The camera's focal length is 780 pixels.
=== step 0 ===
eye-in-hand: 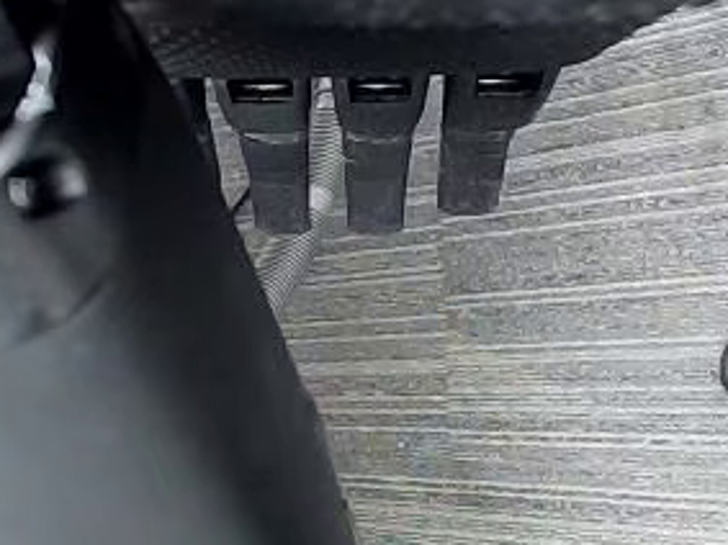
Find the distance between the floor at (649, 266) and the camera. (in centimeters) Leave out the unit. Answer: 59.2
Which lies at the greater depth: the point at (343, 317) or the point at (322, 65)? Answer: point at (343, 317)
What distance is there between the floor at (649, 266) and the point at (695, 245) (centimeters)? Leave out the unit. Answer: 3.5
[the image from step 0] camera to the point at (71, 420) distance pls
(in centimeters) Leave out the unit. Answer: 4.8
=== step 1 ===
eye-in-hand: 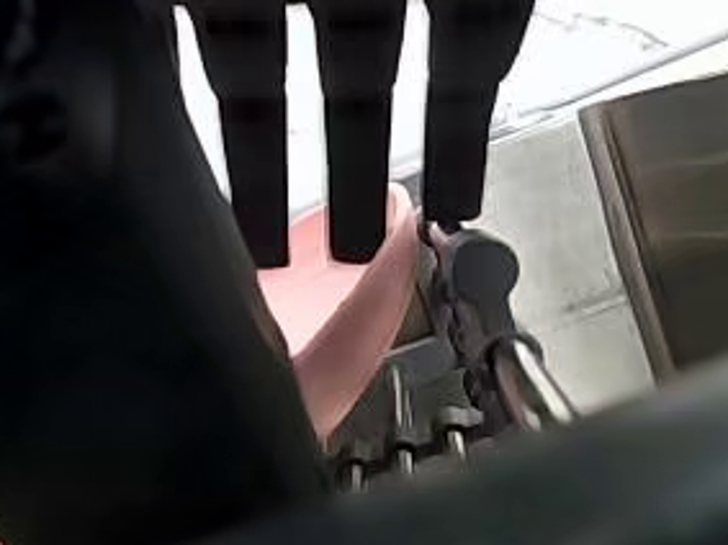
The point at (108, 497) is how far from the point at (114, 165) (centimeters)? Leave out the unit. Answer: 2.8
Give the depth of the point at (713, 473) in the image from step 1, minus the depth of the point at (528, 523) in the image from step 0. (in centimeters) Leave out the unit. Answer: -58.3
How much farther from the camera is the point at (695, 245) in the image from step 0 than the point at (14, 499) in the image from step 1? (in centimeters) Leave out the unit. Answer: 51.8
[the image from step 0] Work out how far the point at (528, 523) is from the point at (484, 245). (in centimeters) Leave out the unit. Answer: 23.0
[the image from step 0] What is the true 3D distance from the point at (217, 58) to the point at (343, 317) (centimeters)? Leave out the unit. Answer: 63.5
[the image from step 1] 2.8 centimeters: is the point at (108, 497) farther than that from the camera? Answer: Yes.
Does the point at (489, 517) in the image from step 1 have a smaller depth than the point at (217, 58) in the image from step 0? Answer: Yes.
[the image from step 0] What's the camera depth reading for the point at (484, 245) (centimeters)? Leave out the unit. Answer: 65.3
